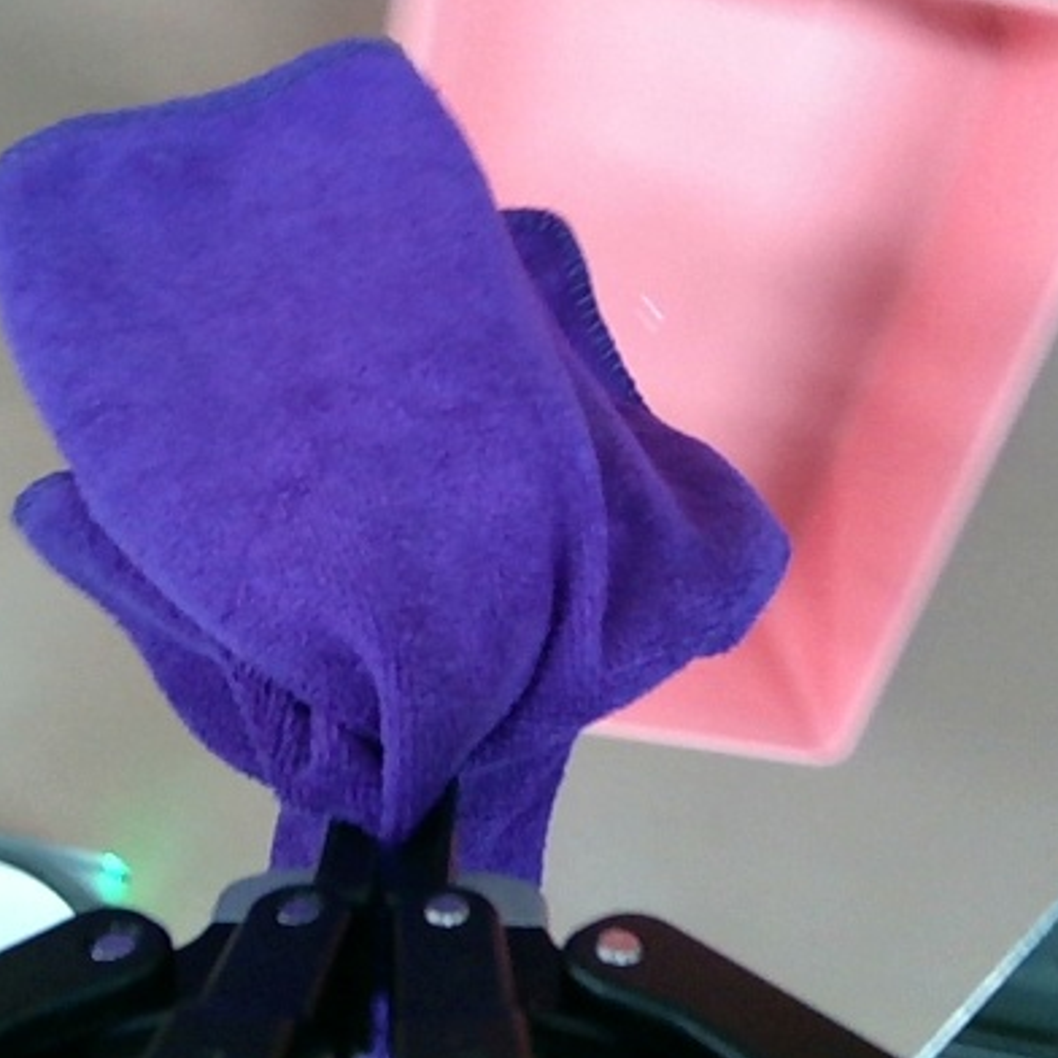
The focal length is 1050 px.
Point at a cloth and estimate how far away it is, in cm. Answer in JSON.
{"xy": [392, 527], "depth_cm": 15.6}
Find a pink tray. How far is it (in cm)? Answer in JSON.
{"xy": [835, 157], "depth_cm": 44.3}
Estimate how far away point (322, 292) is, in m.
0.169
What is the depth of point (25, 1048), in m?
0.096
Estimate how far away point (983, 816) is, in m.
0.639
